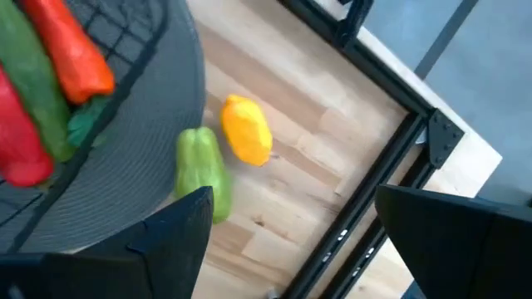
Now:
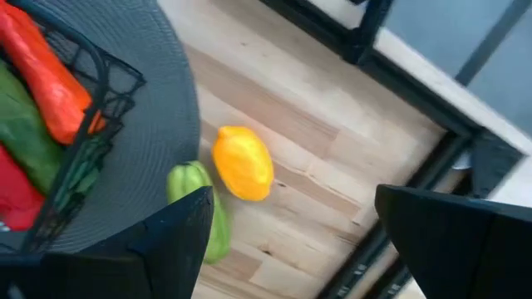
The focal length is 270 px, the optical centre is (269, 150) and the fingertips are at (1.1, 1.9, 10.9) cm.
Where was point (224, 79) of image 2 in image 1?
[229, 56]
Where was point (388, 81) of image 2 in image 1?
[366, 67]
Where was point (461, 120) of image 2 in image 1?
[420, 101]
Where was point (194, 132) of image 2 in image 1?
[199, 103]
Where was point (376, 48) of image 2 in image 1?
[358, 38]
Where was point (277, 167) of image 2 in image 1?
[273, 138]
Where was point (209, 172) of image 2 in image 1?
[217, 136]
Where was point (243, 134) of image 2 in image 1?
[247, 101]
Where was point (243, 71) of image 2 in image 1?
[246, 50]
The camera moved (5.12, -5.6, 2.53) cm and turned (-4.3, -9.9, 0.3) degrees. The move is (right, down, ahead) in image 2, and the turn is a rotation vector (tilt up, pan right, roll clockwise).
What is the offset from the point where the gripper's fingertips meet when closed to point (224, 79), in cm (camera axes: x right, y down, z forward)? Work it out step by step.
Same point in image 1: (229, 56)
Lens distortion: small
Corrected for the turn = (229, 56) rotated by (4.3, 9.9, -0.3) degrees = (275, 34)
Disparity in x = 275 - 224 = 51 px
Pixels from centre = 275 - 269 = 6 px
Depth = (focal length * move right - pixels from centre * move ahead) / disparity = (270 * 5.12 - 6 * 2.53) / 51 = (1382.4 - 15.18) / 51 = 1367.22 / 51 = 26.8 cm
Right of the camera = (x - centre x) * depth / focal length = (224 - 269) * 26.8 / 270 = -4.5 cm
Down from the camera = (y - centre y) * depth / focal length = (79 - 150) * 26.8 / 270 = -7.0 cm
From the fingertips = (right, down, depth) - fingertips = (-4.5, -7.0, 26.8) - (1.1, 1.9, 10.9) = (-5.6, -8.9, 15.9) cm
Between the fingers? no
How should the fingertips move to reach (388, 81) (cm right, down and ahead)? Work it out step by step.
Same point in image 1: (366, 67)
Lens distortion: small
Corrected for the turn = (366, 67) rotated by (4.3, 9.9, -0.3) degrees = (426, 35)
Disparity in y = 35 - 81 = -46 px
Pixels from centre = 35 - 150 = -115 px
Depth = (focal length * move down - pixels from centre * move ahead) / disparity = (270 * (-5.6) - (-115) * 2.53) / (-46) = (-1512 - (-290.95)) / (-46) = -1221.05 / (-46) = 26.5 cm
Right of the camera = (x - centre x) * depth / focal length = (388 - 269) * 26.5 / 270 = 11.7 cm
Down from the camera = (y - centre y) * depth / focal length = (81 - 150) * 26.5 / 270 = -6.8 cm
From the fingertips = (right, down, depth) - fingertips = (11.7, -6.8, 26.5) - (1.1, 1.9, 10.9) = (10.6, -8.7, 15.6) cm
Between the fingers? no
